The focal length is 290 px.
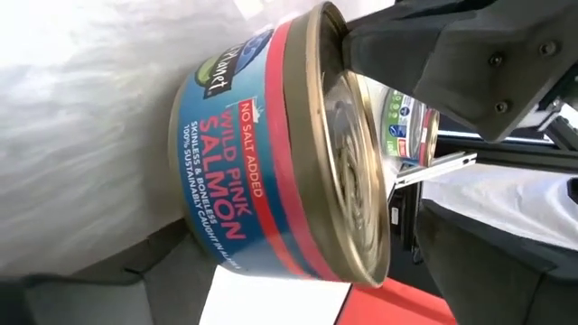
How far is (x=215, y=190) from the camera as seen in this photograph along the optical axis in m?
0.08

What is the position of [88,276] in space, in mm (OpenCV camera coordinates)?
(-40, 22, 56)

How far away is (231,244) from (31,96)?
0.193 feet

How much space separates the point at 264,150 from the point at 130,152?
0.04 metres

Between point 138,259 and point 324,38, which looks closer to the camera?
point 138,259

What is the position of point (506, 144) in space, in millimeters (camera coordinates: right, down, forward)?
(344, -32, 465)

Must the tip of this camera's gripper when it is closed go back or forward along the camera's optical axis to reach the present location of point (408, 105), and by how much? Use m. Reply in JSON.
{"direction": "forward", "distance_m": 0.202}

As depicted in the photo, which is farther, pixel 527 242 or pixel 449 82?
pixel 449 82

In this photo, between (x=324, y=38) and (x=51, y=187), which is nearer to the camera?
(x=51, y=187)

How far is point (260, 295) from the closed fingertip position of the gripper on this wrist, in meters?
0.08

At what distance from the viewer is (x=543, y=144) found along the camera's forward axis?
0.44 meters

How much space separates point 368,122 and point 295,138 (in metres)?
0.07

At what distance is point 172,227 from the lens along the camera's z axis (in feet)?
0.27

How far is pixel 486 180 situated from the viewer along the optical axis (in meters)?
2.38

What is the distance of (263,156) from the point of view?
0.07m

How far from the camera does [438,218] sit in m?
0.09

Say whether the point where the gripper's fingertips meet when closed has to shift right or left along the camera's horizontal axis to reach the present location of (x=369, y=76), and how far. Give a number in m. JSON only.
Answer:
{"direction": "right", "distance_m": 0.022}

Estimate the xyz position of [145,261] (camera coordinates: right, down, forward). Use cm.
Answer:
(-3.2, 2.1, 6.3)

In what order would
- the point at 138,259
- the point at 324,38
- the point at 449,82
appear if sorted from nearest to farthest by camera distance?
the point at 138,259 < the point at 324,38 < the point at 449,82

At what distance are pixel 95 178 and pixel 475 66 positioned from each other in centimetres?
13.7

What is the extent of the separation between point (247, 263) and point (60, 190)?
0.171 ft

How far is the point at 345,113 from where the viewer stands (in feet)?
0.34

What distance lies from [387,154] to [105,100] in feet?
1.14

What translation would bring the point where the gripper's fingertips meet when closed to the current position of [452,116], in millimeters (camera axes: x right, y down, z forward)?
(60, -40, 17)

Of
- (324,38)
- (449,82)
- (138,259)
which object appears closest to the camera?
(138,259)

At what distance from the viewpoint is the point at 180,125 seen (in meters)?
0.08

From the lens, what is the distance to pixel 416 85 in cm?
11.9
